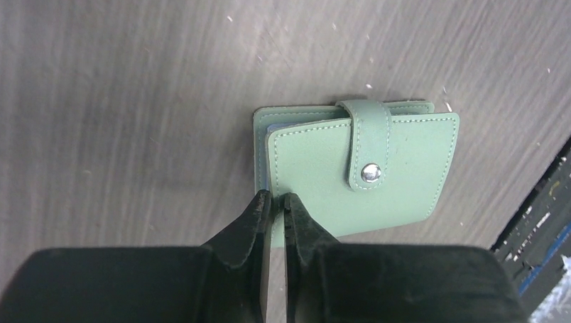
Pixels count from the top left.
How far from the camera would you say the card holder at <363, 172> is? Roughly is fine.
~15 cm.
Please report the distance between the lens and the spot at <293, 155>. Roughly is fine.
~14 cm.
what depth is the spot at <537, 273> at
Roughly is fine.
~28 cm.
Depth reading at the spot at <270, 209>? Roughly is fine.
~13 cm.
